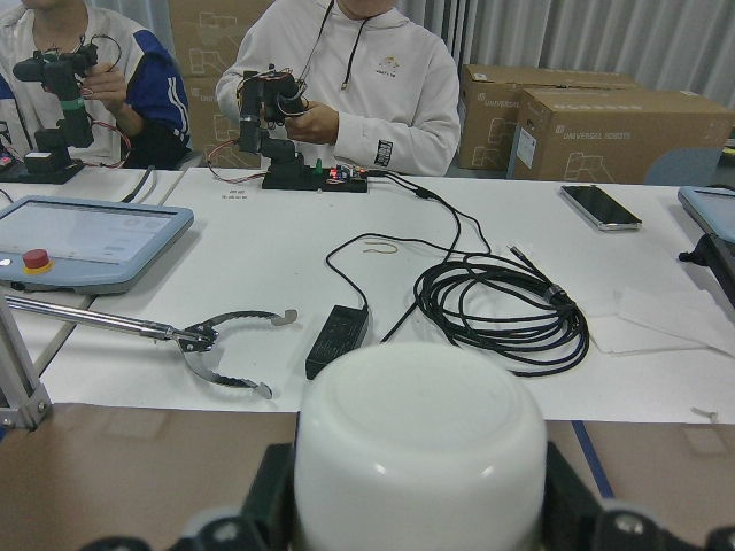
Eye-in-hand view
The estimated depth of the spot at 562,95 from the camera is two thousand five hundred fifty-seven millimetres.
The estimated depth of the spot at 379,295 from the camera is seven hundred thirty-five millimetres.
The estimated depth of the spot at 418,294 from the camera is seven hundred thirty-two millimetres.
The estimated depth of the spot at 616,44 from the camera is three thousand eight millimetres.
